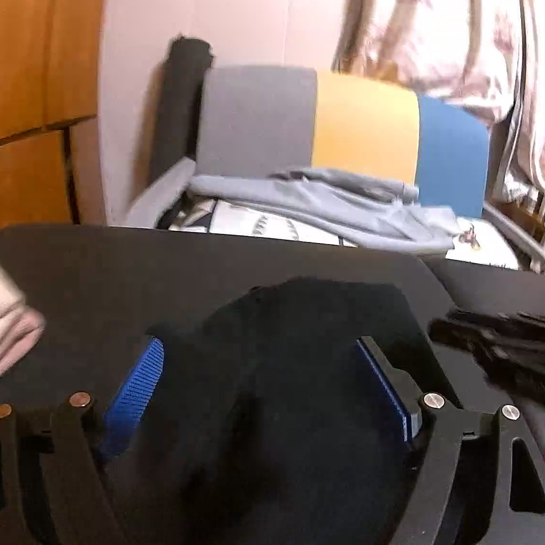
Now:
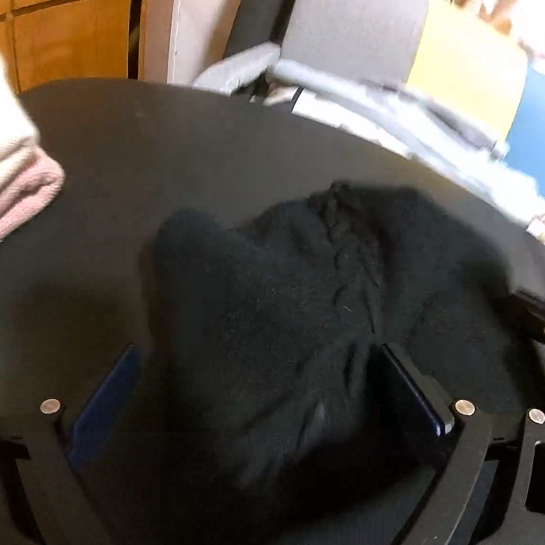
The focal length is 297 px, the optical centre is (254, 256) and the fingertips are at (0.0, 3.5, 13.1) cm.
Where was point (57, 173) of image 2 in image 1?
[39, 322]
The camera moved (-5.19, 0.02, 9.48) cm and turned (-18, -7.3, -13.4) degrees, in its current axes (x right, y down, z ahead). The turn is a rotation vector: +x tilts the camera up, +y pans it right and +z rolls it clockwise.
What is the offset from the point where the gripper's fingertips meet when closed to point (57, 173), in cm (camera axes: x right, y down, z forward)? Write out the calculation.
Match in image 1: (39, 322)
Lens distortion: too large to triangulate
Estimated depth ≈ 18.1 cm
Right of the camera ≈ -14.9 cm
Down from the camera ≈ -6.2 cm
Offset = (right, down, depth) - fingertips = (-14.9, -6.2, 18.1) - (0.0, 3.5, 13.1) = (-14.9, -9.7, 5.0) cm
Between the fingers? no
